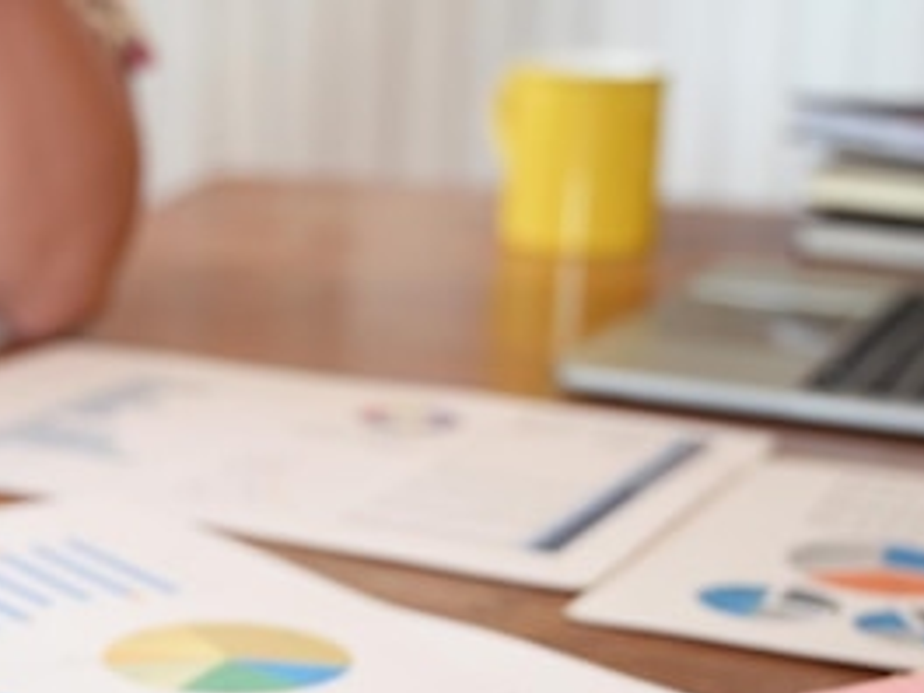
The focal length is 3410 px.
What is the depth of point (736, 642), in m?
0.84
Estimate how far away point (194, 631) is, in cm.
82.8
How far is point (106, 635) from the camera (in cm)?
82.3
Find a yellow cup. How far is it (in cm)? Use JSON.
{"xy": [579, 155], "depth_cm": 138.5}
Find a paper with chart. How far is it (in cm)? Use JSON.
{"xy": [267, 670], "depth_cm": 80.3}
